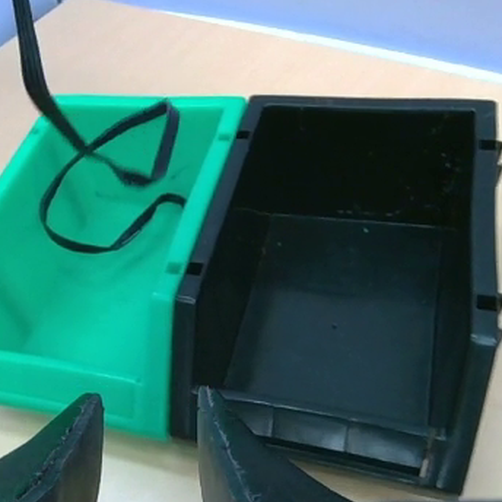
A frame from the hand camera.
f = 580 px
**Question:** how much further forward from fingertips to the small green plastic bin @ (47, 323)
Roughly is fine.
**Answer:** 14 centimetres

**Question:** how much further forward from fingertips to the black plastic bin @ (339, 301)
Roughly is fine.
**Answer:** 13 centimetres

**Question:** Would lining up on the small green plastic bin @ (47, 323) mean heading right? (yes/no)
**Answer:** No

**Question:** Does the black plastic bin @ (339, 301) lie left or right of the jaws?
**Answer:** Right

